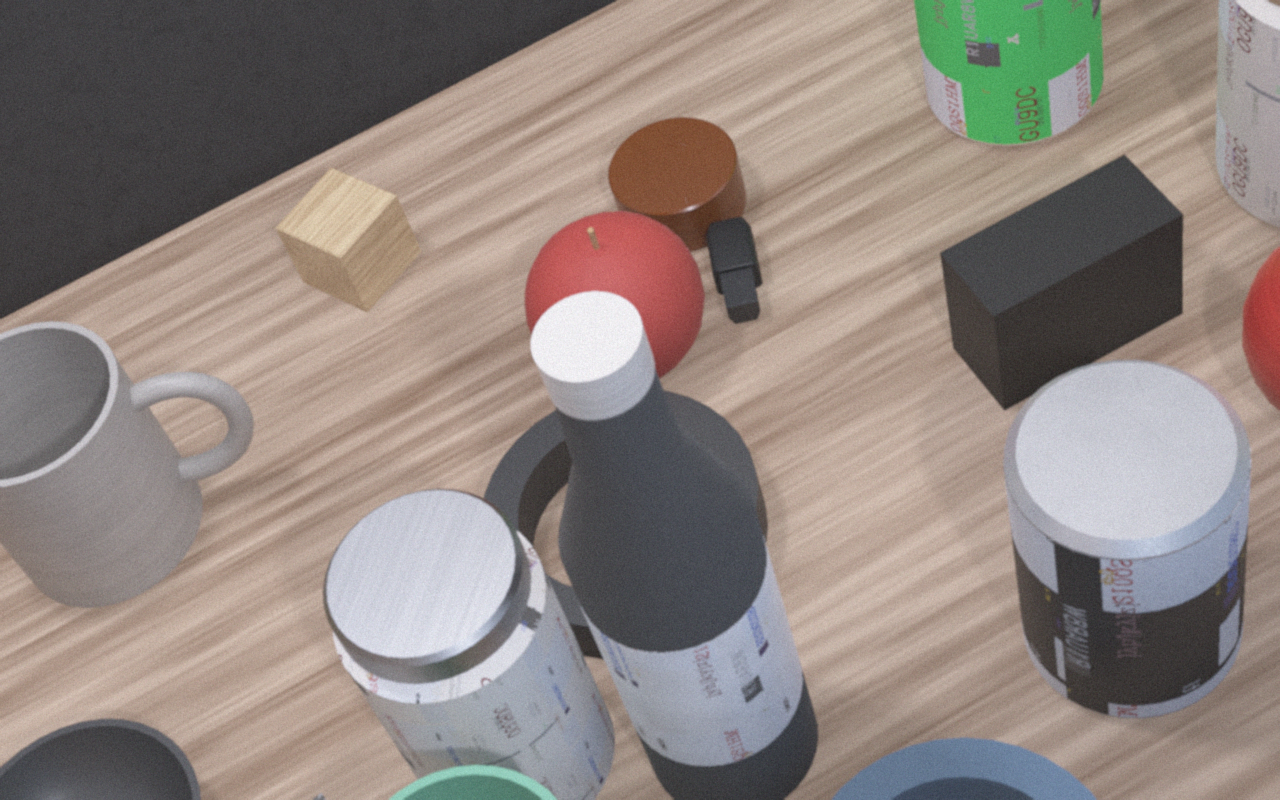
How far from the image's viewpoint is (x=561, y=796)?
2.304 ft

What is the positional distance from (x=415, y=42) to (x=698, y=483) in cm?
69.5

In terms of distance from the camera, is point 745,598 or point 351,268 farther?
point 351,268

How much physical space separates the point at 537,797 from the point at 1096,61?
0.412 metres

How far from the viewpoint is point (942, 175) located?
2.833 ft

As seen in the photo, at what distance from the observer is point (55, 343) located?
0.804 metres

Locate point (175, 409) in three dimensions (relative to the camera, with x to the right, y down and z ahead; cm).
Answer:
(-19.5, 0.4, 87.4)

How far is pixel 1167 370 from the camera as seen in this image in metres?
0.651

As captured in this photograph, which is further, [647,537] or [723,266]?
[723,266]

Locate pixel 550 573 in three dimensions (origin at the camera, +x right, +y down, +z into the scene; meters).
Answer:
(-0.034, 0.065, 0.786)

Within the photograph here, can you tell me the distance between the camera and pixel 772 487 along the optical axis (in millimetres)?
789

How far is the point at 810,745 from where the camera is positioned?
2.333 ft

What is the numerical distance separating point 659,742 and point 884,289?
239 millimetres

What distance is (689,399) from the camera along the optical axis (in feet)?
2.596

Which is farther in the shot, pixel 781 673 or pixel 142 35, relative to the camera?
pixel 142 35

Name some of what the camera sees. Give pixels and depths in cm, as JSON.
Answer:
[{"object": "can", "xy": [1129, 535], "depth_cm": 61.9}, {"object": "jar", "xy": [466, 644], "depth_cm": 62.3}]

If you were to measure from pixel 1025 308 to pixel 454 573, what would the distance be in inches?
9.44

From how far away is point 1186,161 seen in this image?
841 mm
